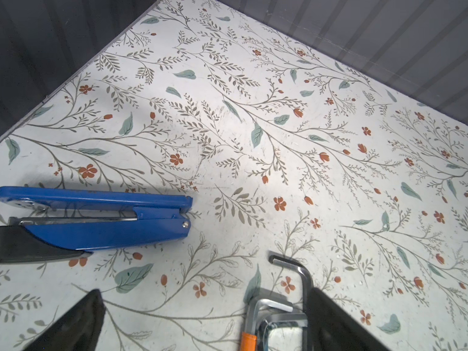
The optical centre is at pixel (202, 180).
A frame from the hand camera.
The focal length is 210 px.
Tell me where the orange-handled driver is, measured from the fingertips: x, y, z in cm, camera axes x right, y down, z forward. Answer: (5.0, 4.8, 8.9)
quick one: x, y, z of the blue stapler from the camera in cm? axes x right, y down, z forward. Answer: (-12.4, 3.9, 15.1)
